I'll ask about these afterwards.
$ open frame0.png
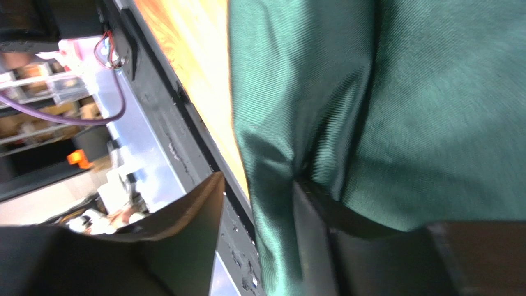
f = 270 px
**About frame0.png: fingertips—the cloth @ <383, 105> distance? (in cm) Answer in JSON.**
{"estimate_cm": 7.4}

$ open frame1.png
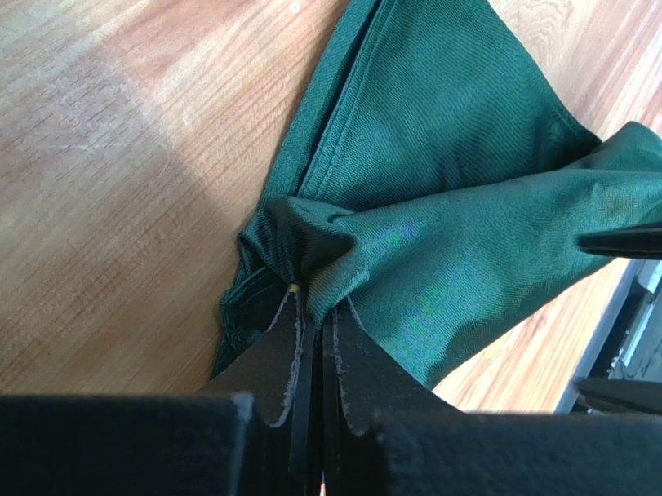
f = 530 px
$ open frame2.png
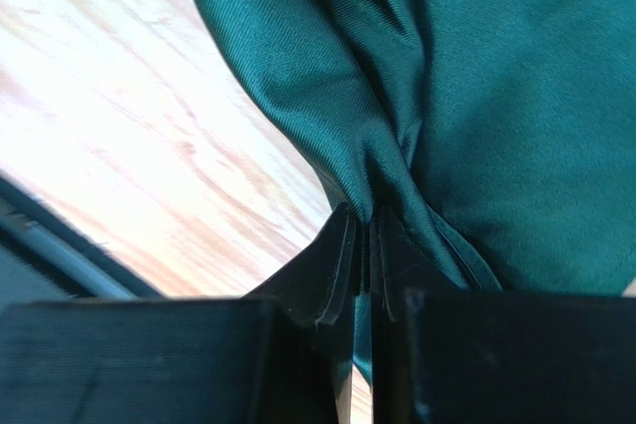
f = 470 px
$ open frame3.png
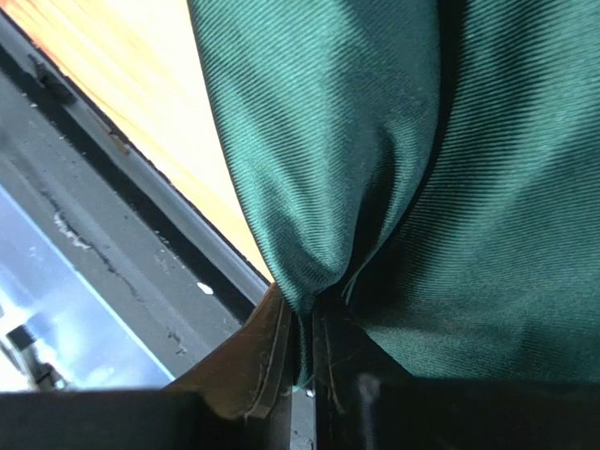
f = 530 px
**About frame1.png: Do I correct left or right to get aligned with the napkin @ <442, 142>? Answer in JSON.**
{"estimate": "right"}

